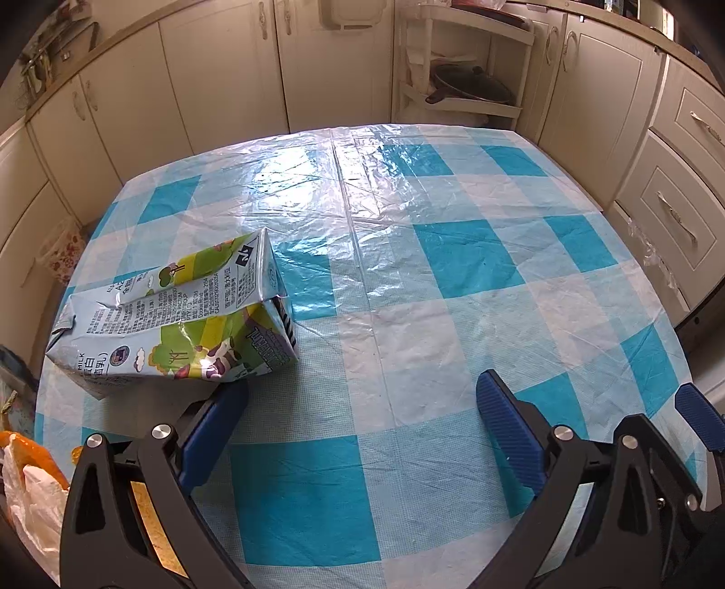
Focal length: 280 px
### Out of the spot at (381,147) and the spot at (327,116), which is closer in?
A: the spot at (327,116)
B: the spot at (381,147)
B

### For this image, determine the depth of the spot at (402,425).
A: 104 millimeters
B: 215 millimeters
A

### For the log: distance between the spot at (519,453) and the spot at (381,147)?
A: 156 millimeters
B: 622 millimeters
C: 392 millimeters
D: 247 millimeters
D

### I wonder if the spot at (519,453) is further away from the camera than the spot at (263,441).
A: Yes
B: No
B

### What's the camera's distance to the spot at (245,390)?
A: 443 millimeters
B: 106 millimeters
C: 217 millimeters
D: 52 millimeters
B

### What's the as-the-crow-flies distance from the spot at (356,103) to the spot at (327,116)?
A: 52 millimeters
B: 109 millimeters
B

### Now find how far the spot at (245,390) is from the spot at (263,441).
A: 34 millimeters
B: 23 millimeters
B

